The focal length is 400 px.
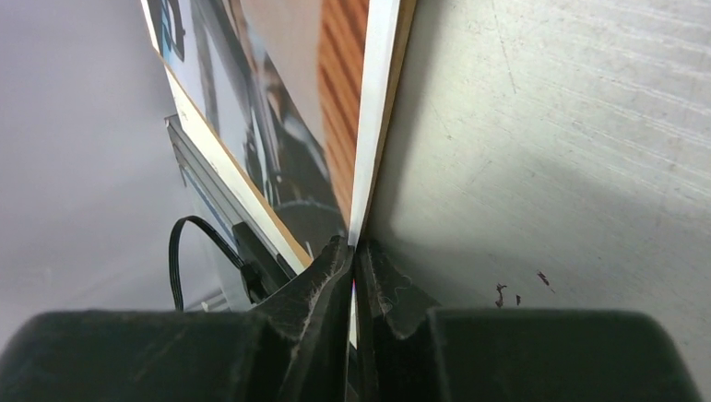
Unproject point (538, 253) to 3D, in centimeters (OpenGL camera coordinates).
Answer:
(4.0, -1.1, -8.6)

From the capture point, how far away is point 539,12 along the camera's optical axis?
0.066 meters

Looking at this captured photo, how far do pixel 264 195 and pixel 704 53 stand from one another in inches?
7.85

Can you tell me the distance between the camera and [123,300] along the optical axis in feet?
1.674

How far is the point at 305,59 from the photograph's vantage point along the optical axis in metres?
0.130

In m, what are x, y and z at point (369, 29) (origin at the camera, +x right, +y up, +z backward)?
(0.003, 0.042, -0.097)

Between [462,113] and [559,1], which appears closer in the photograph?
[559,1]

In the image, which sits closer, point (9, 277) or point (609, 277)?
point (609, 277)

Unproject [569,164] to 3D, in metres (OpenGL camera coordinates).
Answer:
(0.039, 0.007, -0.072)

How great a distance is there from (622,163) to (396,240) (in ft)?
0.250

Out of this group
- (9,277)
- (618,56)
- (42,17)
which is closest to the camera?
(618,56)

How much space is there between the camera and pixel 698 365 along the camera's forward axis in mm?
66

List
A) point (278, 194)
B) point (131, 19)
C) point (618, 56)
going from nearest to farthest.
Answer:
point (618, 56)
point (278, 194)
point (131, 19)

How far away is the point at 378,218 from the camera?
13.6cm

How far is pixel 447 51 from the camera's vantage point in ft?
0.278

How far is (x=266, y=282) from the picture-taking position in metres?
0.285

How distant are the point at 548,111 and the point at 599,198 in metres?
0.018

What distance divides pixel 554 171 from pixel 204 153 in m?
0.320

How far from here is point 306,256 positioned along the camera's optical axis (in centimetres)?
20.0

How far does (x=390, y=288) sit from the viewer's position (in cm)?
9.4

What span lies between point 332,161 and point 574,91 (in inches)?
3.34

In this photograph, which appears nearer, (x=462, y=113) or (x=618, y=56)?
(x=618, y=56)

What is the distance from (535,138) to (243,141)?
173mm
